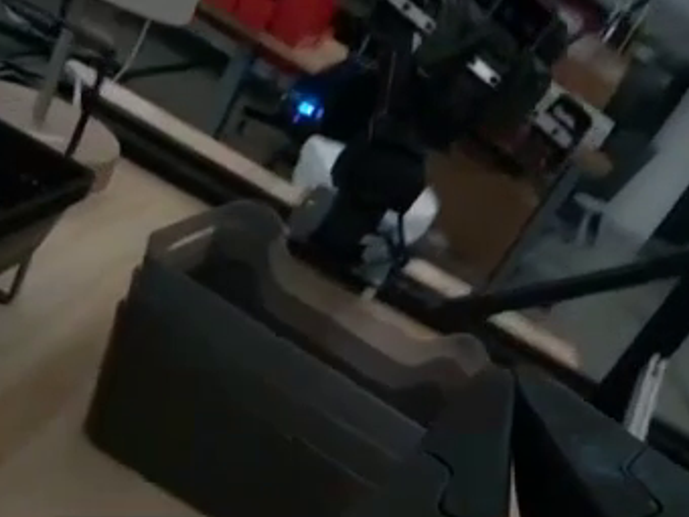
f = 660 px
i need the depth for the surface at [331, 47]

2.619 meters

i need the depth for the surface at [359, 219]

0.722 meters

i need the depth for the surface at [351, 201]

0.720 meters

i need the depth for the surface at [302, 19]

2.334 meters

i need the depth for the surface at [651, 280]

0.684 meters

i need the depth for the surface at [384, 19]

0.490 meters

